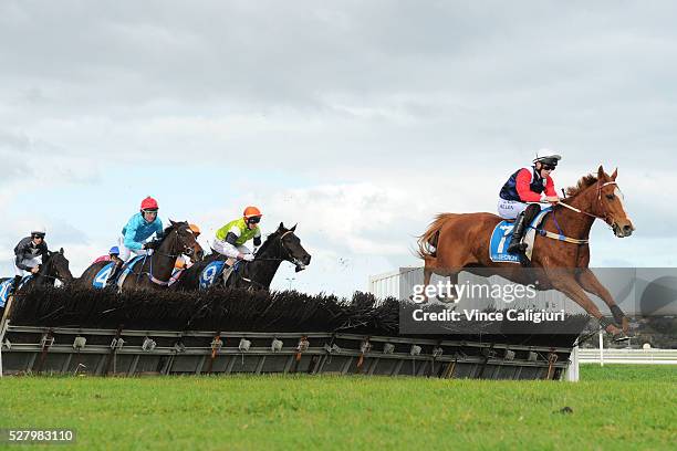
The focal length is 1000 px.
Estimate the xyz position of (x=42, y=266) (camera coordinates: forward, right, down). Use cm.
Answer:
(1756, -521, 73)

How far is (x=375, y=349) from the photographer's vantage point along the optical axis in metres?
13.3

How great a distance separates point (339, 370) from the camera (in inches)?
513

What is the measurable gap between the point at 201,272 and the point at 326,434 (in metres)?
9.39

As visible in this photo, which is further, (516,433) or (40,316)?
(40,316)

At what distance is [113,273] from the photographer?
1518 cm

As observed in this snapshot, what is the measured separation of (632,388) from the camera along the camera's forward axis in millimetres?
9859

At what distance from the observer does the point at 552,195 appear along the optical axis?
1378 cm

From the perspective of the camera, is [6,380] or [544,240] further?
[544,240]

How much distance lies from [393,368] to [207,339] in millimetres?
2666

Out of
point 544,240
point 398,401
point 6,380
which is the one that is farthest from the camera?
point 544,240

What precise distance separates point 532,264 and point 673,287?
7.50 meters

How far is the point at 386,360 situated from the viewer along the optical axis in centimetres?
1335

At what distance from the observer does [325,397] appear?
8.80 metres

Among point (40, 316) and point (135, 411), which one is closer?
point (135, 411)

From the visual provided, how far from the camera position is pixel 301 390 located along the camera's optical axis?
369 inches

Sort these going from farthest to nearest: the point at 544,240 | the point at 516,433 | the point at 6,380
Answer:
the point at 544,240
the point at 6,380
the point at 516,433

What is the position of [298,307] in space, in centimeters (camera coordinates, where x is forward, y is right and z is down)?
(1256, -51, 104)

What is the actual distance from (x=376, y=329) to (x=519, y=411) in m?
5.26

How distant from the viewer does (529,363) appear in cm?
1448

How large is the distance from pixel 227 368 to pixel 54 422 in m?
5.18

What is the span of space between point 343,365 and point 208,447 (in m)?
6.88

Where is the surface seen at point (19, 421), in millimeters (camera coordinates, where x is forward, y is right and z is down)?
(7352, -2353, 1448)
